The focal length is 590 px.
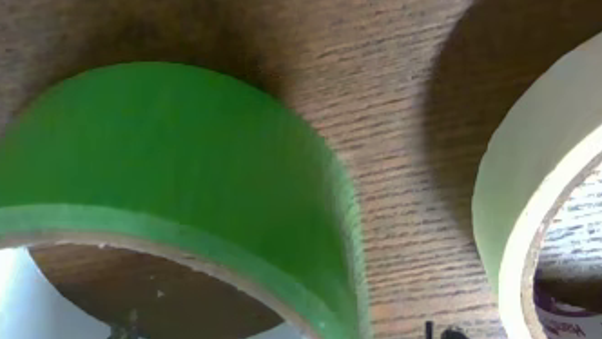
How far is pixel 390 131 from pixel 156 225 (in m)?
0.062

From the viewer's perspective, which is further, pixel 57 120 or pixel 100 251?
pixel 100 251

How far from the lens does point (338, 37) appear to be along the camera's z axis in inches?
4.53

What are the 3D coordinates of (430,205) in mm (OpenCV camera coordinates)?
(30, 8, 136)

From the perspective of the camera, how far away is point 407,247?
14.3cm

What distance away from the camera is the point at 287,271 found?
85 mm

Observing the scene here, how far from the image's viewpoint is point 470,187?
0.133 m

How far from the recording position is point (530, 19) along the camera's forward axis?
4.41 inches

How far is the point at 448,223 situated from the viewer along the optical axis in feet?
0.456

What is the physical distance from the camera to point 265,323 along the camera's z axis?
6.19 inches

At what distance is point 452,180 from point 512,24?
0.037 m

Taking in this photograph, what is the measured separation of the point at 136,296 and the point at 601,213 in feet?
0.378

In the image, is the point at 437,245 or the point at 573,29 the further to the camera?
the point at 437,245

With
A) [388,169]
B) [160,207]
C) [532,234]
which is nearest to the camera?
[160,207]

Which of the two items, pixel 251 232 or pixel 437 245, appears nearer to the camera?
pixel 251 232

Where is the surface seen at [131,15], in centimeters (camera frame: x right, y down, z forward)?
(-3.3, -3.0, 11.3)

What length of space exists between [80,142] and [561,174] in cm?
8.0

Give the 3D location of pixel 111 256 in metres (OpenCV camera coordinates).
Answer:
(-0.047, 0.022, 0.147)

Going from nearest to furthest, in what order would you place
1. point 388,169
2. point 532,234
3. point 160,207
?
point 160,207 → point 532,234 → point 388,169

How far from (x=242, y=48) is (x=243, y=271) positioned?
0.169 ft

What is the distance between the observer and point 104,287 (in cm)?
15.2

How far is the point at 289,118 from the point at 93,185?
4.7 cm

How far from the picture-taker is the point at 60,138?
9.4cm
